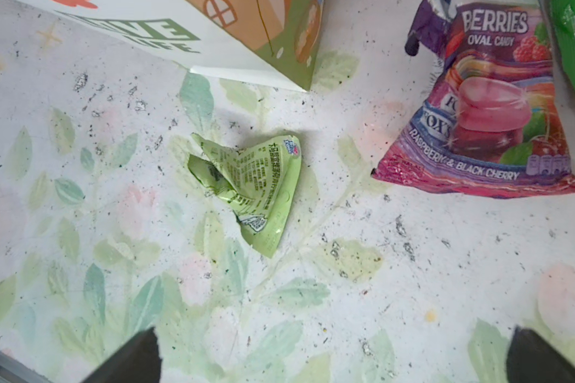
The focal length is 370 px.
Question: Direction to move the small pale green packet so it's aligned with the gripper (right/left, image frame)?
Answer: right

Question: Would the fingertips move past the small pale green packet with the gripper advancing 30 cm?
Answer: yes

